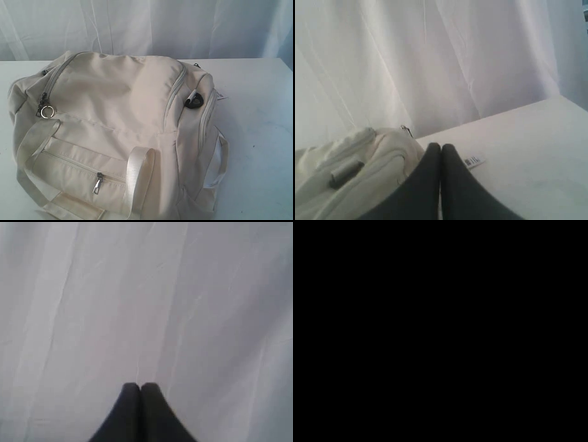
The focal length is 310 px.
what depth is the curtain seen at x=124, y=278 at Roughly 77.4 cm
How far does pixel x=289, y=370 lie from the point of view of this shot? Roughly 78.0 cm
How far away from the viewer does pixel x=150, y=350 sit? Roughly 77.3 cm
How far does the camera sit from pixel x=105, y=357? Roughly 77.3 cm
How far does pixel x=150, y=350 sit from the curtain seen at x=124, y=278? Roughly 18.9 cm
